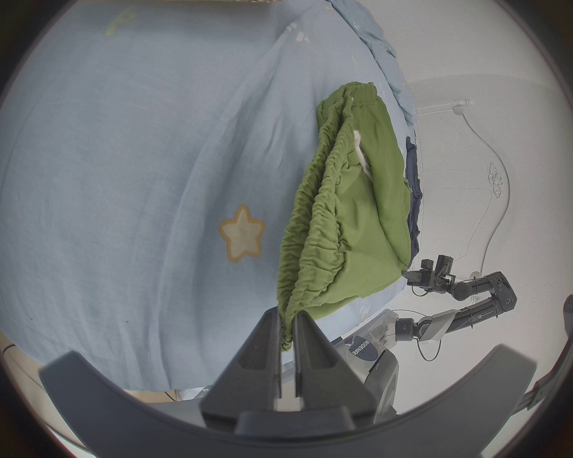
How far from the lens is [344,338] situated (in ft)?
0.856

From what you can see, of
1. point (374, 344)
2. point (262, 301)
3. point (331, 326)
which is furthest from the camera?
point (374, 344)

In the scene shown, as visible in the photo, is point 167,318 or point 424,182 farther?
point 424,182

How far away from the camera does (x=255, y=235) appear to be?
11.1cm

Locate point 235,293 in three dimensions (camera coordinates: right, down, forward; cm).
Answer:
(-3.7, 4.5, 10.2)

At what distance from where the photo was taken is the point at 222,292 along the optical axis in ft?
0.316

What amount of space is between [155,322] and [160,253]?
4.5cm

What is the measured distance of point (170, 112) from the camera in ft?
0.207

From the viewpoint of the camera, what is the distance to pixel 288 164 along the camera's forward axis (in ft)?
0.416

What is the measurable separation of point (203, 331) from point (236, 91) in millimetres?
173

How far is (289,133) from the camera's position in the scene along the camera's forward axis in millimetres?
124

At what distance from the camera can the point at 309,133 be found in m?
0.141

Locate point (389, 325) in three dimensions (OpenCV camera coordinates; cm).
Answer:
(34.8, 32.5, 41.3)

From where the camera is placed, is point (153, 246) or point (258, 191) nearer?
point (153, 246)

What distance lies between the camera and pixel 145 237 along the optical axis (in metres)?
0.063

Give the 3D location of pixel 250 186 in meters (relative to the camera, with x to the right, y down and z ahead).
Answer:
(-0.026, -0.031, 0.106)

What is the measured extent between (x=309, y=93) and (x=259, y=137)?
3.79 inches

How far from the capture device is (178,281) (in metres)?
0.075

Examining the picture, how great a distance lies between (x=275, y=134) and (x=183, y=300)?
137 millimetres

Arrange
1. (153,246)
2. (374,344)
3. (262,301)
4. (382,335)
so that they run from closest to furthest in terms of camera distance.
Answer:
(153,246) → (262,301) → (374,344) → (382,335)

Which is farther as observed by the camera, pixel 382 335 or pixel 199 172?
pixel 382 335

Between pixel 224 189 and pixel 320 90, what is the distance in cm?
17.3

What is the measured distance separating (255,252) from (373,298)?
13.99 inches
